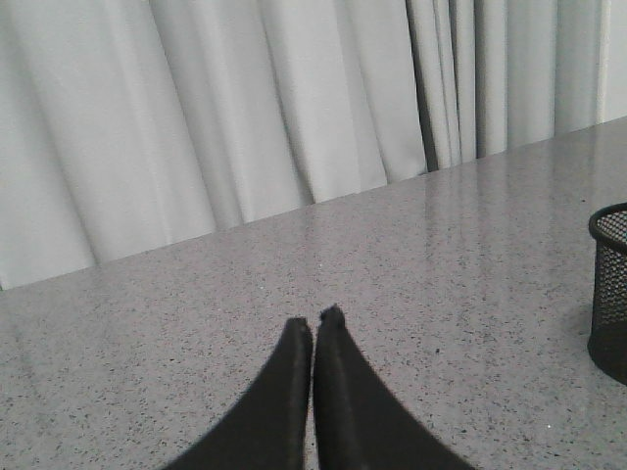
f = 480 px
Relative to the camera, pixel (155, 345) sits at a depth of 43 cm.
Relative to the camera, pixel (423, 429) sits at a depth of 7 cm.
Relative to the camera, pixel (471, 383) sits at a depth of 33 cm.
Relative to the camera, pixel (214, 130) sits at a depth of 64 cm.
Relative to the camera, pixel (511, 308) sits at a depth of 41 cm.
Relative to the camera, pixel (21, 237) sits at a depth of 55 cm.
